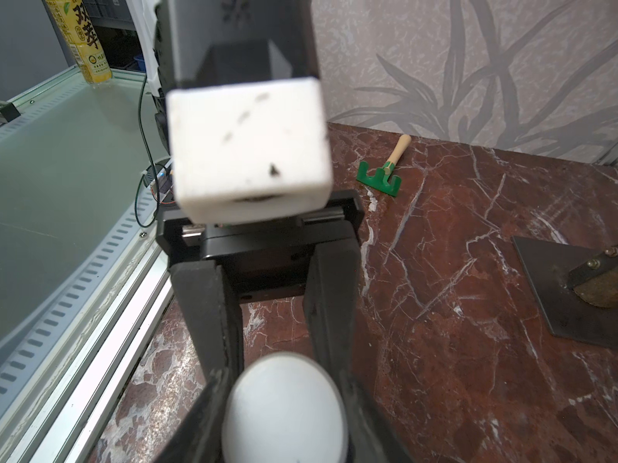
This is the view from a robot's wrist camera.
**Question:** When you look at this picture and think about how far things are from the camera, which would you say is nearer, pixel 265,359 or pixel 538,383?
**Answer:** Pixel 265,359

**Question:** Pixel 570,436 closer than pixel 12,139? Write 1 for yes and 0 for no.
**Answer:** 1

**Question:** Estimate how far from the lens pixel 414,352 is. In cm, please.
**Answer:** Approx. 30.5 centimeters

**Question:** Camera distance of pixel 85,108? In cm, please.
**Answer:** Approx. 55.1 centimeters

**Question:** Distance of pixel 537,260 from the lens? In cm, please.
**Answer:** Approx. 40.1 centimeters

**Question:** What distance separates pixel 265,359 from pixel 538,383? In cm, please.
**Answer:** Approx. 35.3 centimeters

